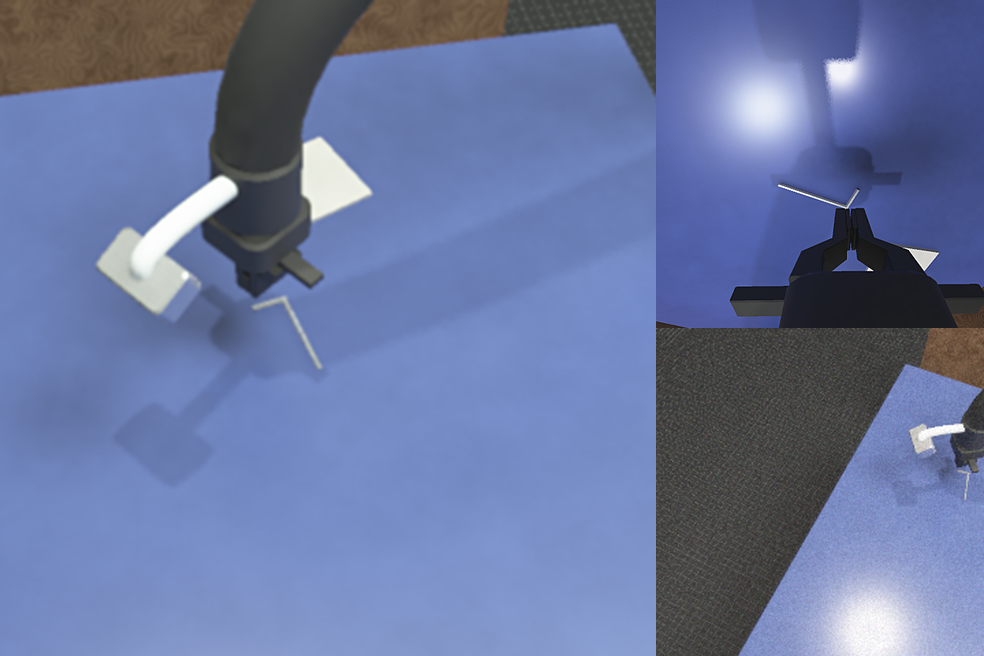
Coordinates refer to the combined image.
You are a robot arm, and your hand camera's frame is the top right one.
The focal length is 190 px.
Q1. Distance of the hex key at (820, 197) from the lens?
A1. 164 mm.

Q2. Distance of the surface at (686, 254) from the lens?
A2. 211 mm.

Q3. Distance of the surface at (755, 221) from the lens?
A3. 184 mm.

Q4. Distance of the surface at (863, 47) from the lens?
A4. 110 mm.

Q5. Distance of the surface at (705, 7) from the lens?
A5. 106 mm.

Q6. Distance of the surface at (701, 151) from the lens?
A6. 149 mm.

